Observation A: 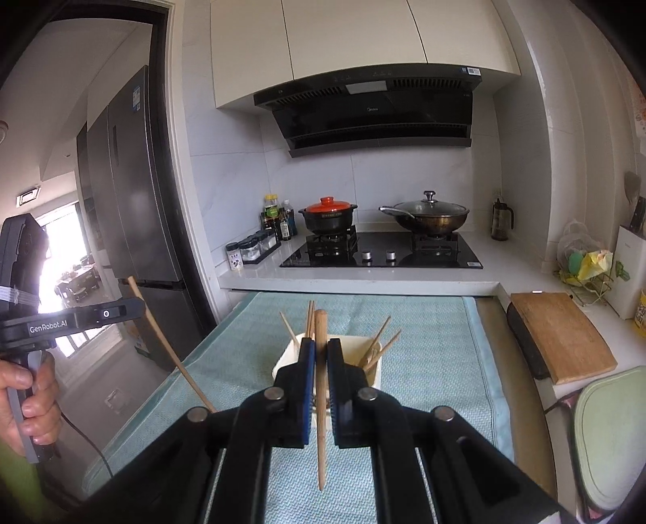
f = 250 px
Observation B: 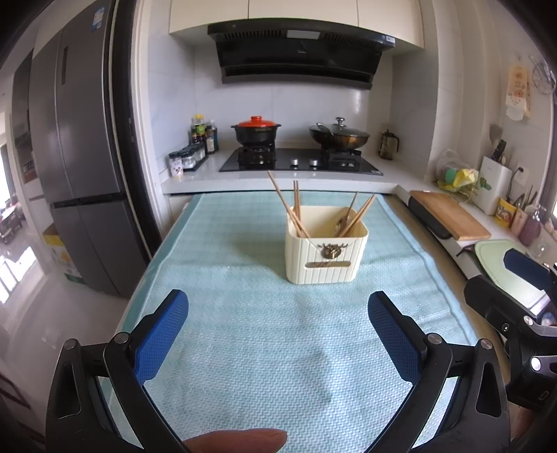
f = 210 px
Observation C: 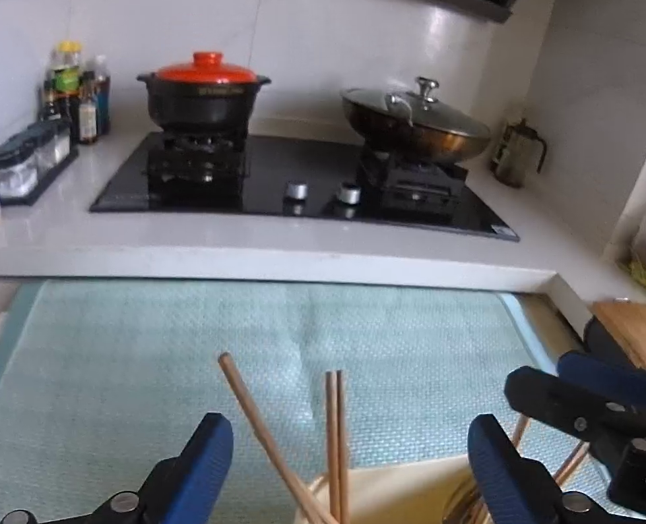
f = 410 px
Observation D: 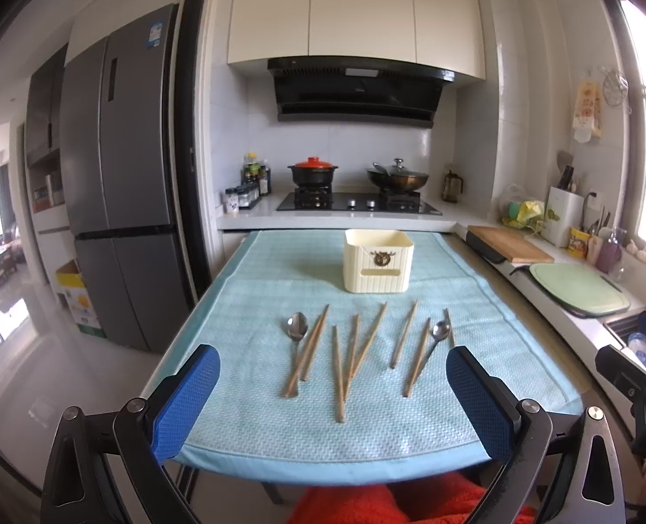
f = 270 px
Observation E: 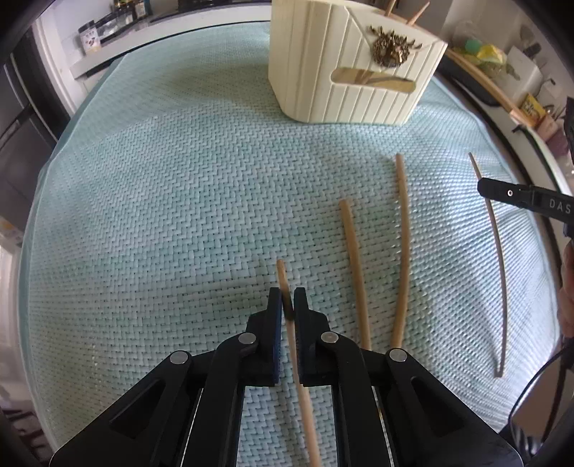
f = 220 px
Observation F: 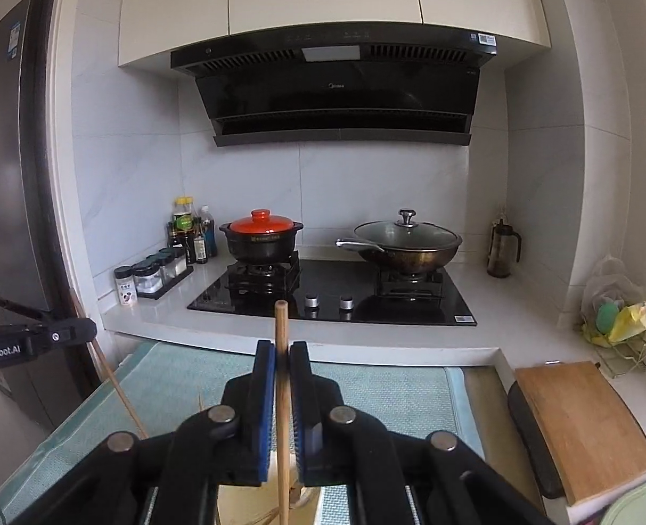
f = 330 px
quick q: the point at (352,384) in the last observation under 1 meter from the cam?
Yes
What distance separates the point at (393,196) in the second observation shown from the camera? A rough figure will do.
0.85 meters
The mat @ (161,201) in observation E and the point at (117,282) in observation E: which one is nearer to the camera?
The point at (117,282) in observation E
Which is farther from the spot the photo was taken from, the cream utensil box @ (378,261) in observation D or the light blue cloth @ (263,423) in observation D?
The cream utensil box
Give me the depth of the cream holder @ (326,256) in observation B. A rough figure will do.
0.41 meters
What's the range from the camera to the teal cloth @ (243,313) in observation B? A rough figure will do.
0.40 meters
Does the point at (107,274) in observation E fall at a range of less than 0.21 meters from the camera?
Yes
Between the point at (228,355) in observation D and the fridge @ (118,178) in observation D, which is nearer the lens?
The point at (228,355) in observation D
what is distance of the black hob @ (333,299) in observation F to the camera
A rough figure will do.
0.90 meters
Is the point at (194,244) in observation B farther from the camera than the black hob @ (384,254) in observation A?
No
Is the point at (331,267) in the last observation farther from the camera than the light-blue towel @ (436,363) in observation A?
Yes
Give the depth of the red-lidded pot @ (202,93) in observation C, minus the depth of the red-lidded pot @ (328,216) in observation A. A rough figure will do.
-0.34 meters
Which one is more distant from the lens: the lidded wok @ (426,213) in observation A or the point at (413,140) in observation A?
The point at (413,140) in observation A
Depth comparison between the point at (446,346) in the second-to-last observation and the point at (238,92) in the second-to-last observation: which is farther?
The point at (238,92) in the second-to-last observation
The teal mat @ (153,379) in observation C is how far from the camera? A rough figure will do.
0.40 meters
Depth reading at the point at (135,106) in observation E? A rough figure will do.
0.20 meters
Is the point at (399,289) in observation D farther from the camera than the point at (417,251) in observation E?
Yes
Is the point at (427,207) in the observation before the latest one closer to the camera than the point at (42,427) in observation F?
Yes
